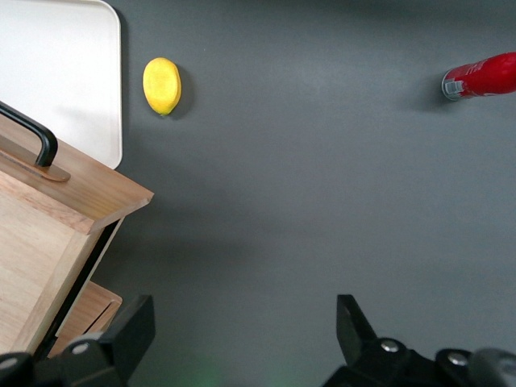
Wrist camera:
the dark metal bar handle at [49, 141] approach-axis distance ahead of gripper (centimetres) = 12.8
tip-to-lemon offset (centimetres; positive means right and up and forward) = [-14.4, +18.3, +34.4]
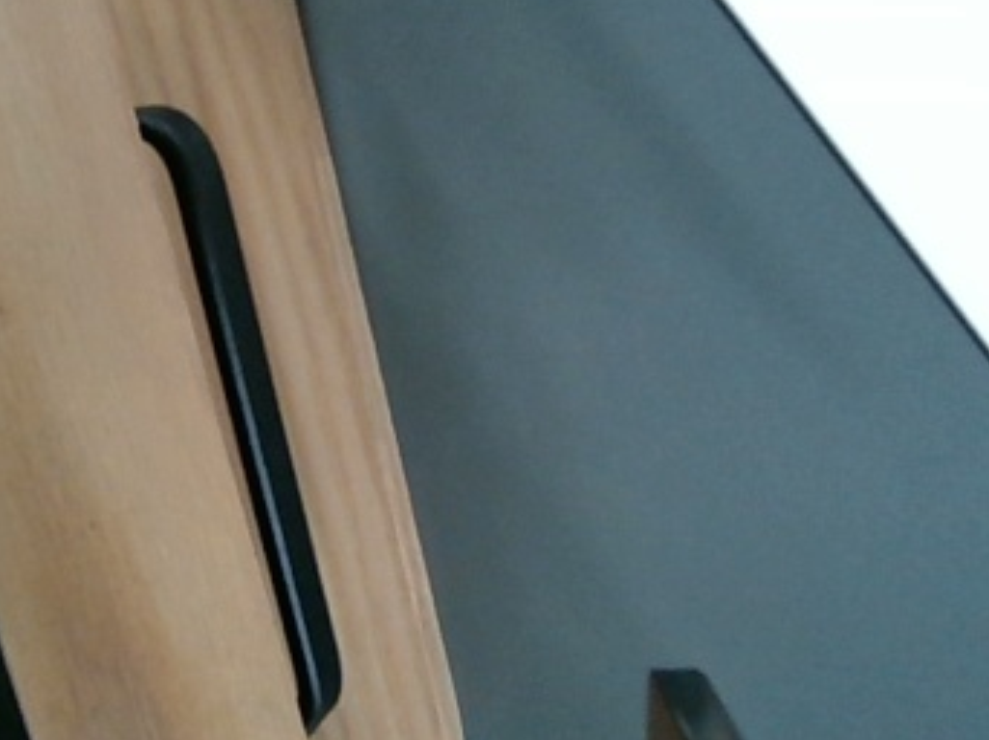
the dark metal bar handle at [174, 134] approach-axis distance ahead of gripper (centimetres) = 11.8
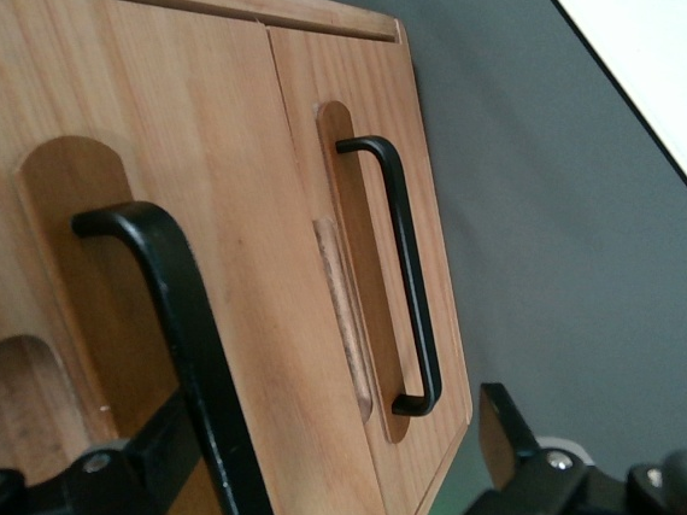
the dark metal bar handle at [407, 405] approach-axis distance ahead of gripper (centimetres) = 12.2
